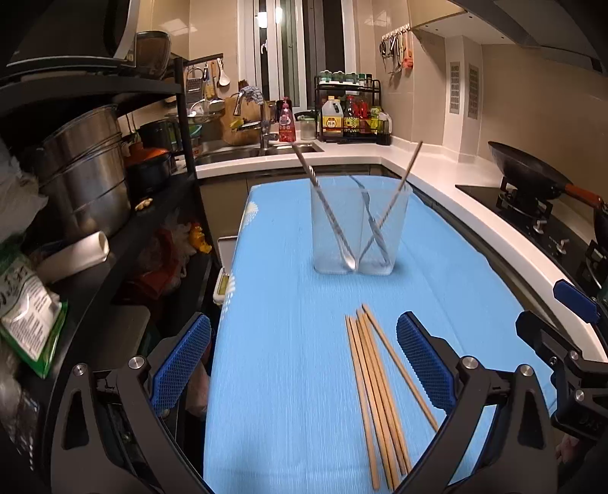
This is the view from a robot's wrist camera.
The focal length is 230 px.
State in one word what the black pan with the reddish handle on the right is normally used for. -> Cooking
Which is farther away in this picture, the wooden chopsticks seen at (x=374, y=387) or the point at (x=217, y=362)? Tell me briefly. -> the point at (x=217, y=362)
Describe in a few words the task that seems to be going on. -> Putting chopsticks into the clear holder
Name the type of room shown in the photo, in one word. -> Kitchen
